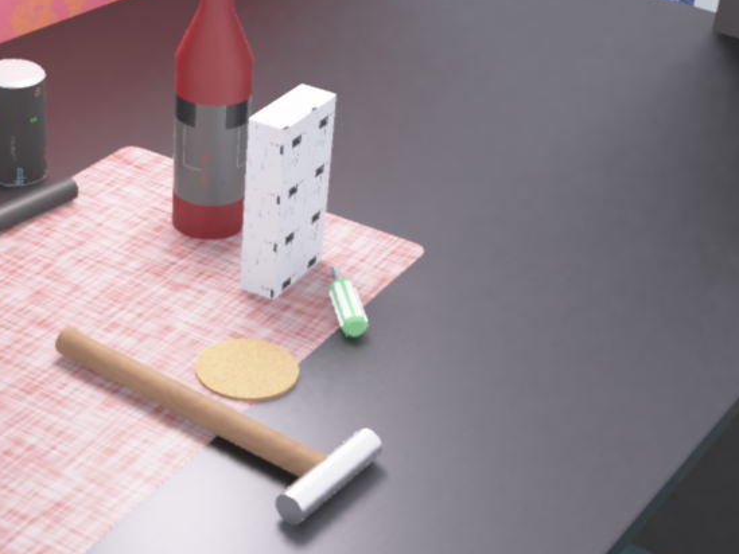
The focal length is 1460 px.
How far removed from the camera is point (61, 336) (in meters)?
1.271

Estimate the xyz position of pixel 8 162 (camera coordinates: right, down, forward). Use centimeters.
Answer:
(-38.0, -12.1, 152.4)

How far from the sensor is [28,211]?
57.90 inches

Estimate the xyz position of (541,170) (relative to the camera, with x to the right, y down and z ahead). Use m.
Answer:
(0.199, -0.124, 1.694)

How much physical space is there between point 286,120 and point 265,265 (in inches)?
5.79

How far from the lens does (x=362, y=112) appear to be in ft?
5.865

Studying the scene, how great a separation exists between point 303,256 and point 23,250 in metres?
0.279

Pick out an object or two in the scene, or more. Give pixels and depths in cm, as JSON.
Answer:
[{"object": "box", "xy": [286, 190], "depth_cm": 134.5}, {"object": "can", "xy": [14, 123], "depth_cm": 150.2}, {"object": "screwdriver", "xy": [347, 304], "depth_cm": 136.0}]

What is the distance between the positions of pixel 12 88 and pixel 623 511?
751 mm

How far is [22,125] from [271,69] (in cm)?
45.2

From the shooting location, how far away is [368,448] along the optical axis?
3.860 feet

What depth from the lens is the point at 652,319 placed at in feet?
4.701

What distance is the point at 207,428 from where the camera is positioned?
1.202 metres

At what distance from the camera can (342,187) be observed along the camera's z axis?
161.2 centimetres

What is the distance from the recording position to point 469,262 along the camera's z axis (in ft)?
4.904
